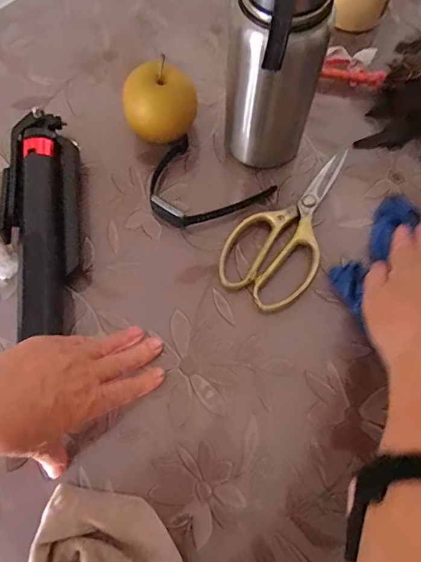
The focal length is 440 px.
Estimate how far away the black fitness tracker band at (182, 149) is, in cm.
47.2
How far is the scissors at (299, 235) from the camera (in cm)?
46.5
